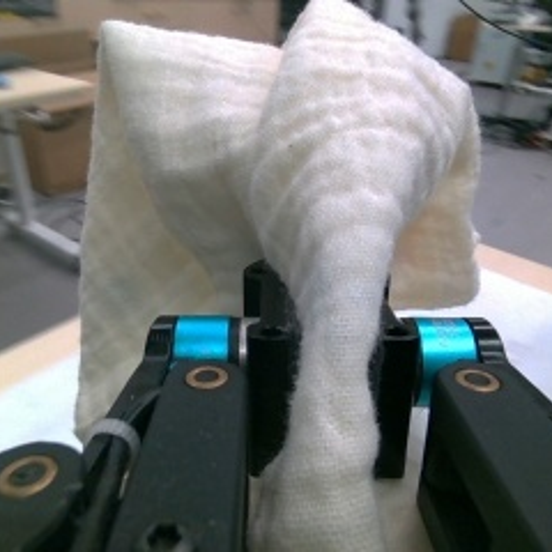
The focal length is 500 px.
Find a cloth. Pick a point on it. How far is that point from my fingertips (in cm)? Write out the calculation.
Where the fingertips would meet: pixel (304, 309), depth ≈ 11.4 cm
Cloth: pixel (316, 208), depth ≈ 8.1 cm
Forward = object depth - fingertip depth = 8.1 - 11.4 = -3.3 cm
Right of the fingertips ≈ -0.1 cm
Down from the fingertips ≈ -1.9 cm
Distance = sqrt(forward^2 + right^2 + down^2) = sqrt((-3.3)^2 + (-0.1)^2 + (-1.9)^2) = 3.8 cm
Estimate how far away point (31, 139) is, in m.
2.188
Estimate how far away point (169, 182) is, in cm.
10.6
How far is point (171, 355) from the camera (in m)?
0.087
